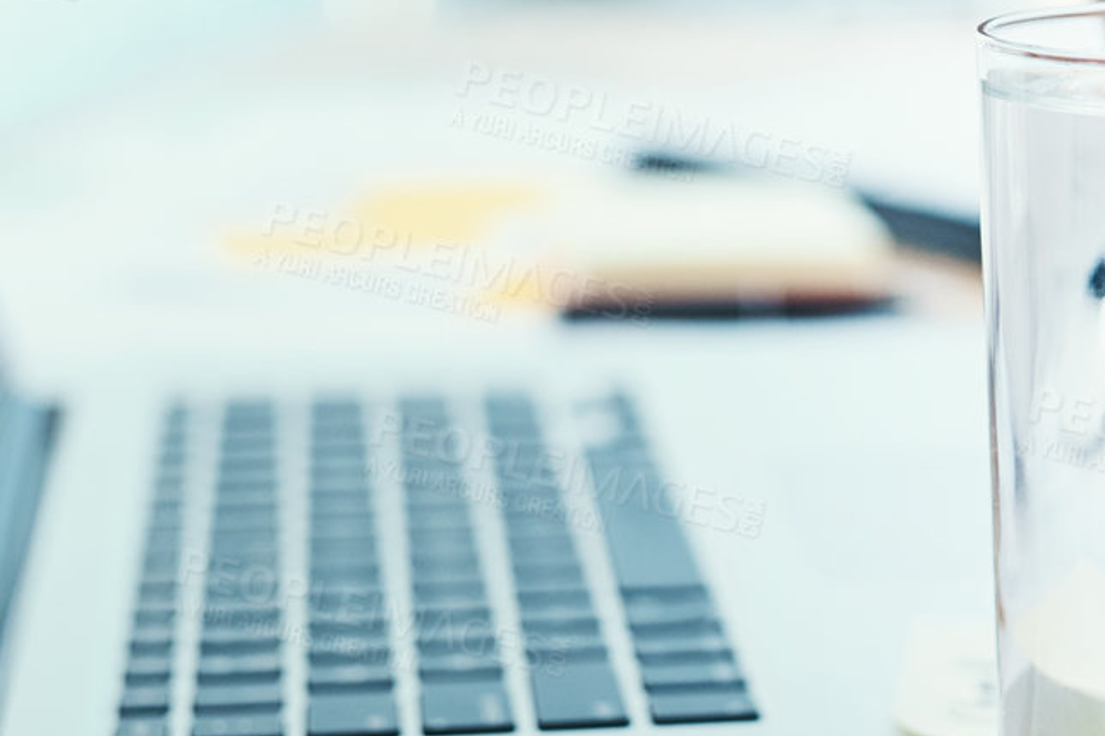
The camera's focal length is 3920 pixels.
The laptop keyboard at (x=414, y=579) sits 66.5 centimetres from the camera.
